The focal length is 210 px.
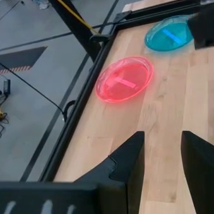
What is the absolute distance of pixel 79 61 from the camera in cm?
290.2

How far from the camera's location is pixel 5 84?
11.030ft

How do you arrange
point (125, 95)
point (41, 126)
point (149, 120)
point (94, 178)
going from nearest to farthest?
point (94, 178) < point (149, 120) < point (125, 95) < point (41, 126)

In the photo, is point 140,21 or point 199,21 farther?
point 140,21

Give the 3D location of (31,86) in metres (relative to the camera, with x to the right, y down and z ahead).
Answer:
(-0.989, -0.277, 2.945)

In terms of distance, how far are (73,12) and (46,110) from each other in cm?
139.1

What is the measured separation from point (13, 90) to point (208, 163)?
136.13 inches

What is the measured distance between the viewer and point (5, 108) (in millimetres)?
3016

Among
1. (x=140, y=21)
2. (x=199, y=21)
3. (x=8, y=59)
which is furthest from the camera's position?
(x=8, y=59)

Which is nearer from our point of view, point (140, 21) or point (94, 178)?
point (94, 178)

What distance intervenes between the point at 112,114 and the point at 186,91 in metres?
0.182

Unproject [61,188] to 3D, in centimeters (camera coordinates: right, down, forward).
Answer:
(-0.8, 1.4, 3.7)

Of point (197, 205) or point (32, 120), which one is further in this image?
point (32, 120)

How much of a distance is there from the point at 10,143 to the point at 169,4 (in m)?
2.292

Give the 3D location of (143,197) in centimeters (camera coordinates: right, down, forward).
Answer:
(6.1, 15.2, 33.7)

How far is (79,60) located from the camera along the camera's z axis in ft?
9.606

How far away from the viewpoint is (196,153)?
0.077 m

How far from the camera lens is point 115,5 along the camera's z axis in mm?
3481

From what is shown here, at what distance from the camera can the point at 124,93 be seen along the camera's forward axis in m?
0.519

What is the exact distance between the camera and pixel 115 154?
78 mm

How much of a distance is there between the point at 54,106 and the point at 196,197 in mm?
2511

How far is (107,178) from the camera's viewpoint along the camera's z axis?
6.1cm

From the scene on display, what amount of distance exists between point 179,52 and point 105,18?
3.063 m
